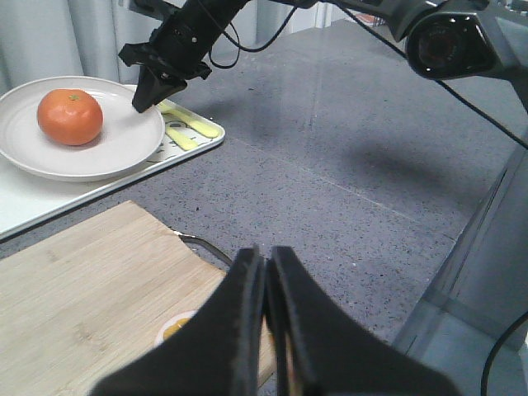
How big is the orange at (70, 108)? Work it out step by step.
True span ≈ 7.1 cm
Edges: (70, 89), (70, 144)
Span in pixels = 144 − 89 = 55 px
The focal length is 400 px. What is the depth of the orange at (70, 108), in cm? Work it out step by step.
Distance from the camera = focal length × true span / span in pixels = 400 × 7.1 / 55 = 51.6 cm
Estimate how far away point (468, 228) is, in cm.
48.6
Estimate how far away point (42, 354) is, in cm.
29.3
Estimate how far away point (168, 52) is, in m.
0.507
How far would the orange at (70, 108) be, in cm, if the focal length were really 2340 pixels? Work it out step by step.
Distance from the camera = focal length × true span / span in pixels = 2340 × 7.1 / 55 = 302.1 cm
